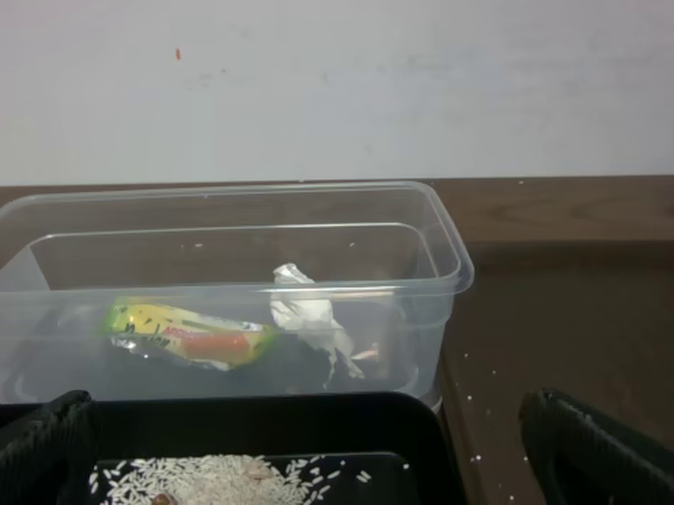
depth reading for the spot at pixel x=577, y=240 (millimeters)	475
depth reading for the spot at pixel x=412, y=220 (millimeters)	355
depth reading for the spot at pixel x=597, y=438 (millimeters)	75
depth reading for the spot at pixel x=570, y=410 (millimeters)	83
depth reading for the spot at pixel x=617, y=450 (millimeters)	71
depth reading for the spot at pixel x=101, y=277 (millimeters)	392
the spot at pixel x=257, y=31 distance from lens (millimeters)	523
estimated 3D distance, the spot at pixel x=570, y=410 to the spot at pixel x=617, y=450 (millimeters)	12
